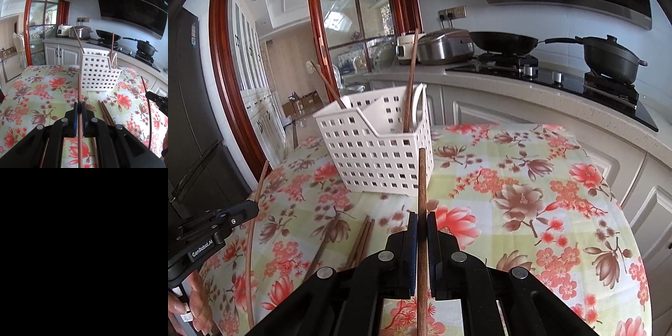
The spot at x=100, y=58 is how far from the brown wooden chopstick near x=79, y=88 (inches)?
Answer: 5.0
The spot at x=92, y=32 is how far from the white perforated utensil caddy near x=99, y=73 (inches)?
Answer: 47.1
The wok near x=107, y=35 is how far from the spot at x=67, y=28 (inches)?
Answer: 28.0
